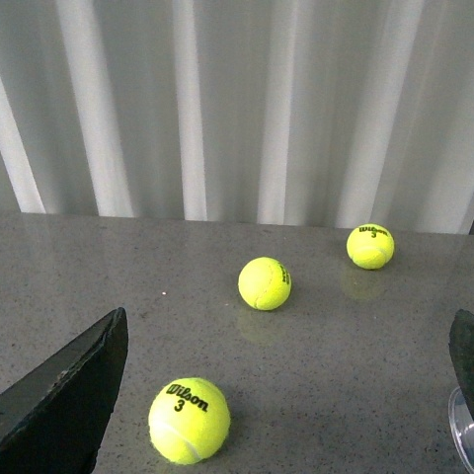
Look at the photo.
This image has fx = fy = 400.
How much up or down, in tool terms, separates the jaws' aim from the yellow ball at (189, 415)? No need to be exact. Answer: down by 205 mm
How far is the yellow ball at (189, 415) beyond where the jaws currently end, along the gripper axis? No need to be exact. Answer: roughly 124 mm
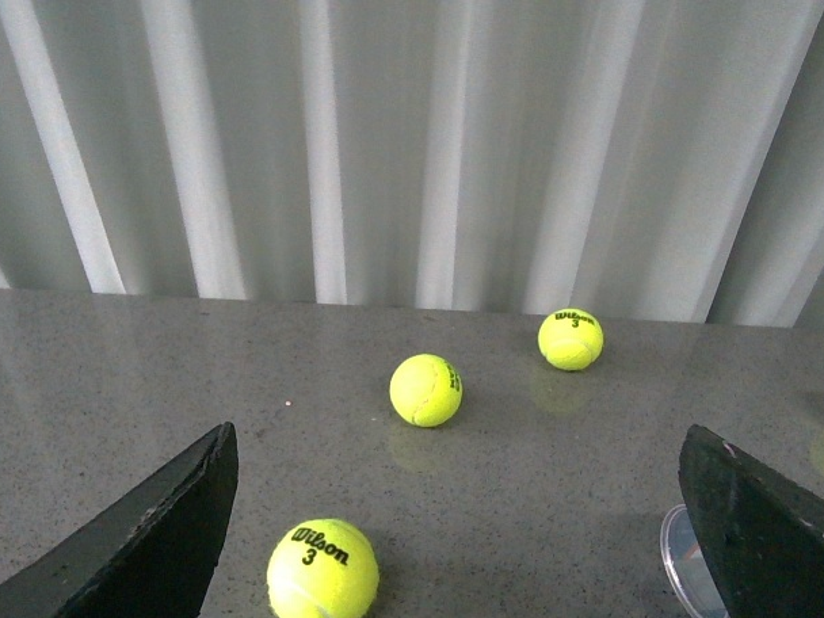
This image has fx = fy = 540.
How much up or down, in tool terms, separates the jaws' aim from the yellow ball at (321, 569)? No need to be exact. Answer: down by 207 mm
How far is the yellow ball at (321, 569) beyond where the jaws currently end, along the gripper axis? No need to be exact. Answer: roughly 126 mm
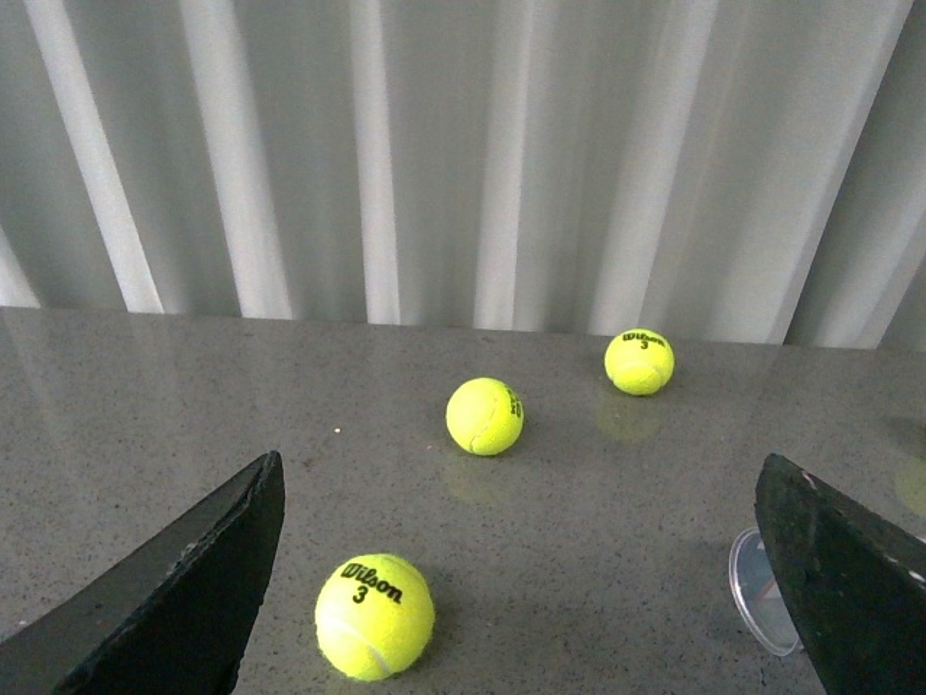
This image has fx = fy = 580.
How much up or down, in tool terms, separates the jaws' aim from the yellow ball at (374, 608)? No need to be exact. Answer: down by 206 mm
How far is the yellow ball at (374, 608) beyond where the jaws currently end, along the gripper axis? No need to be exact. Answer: roughly 125 mm
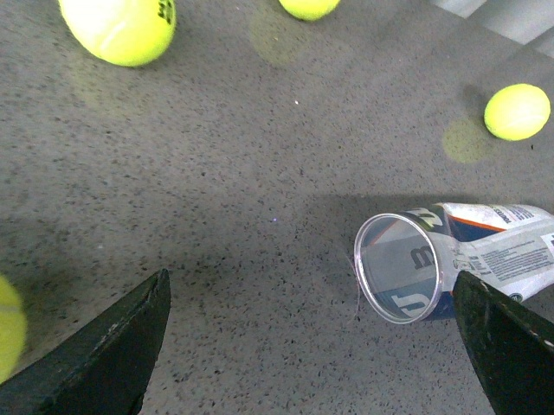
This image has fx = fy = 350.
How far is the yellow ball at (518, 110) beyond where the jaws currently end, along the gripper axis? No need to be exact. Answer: roughly 332 mm
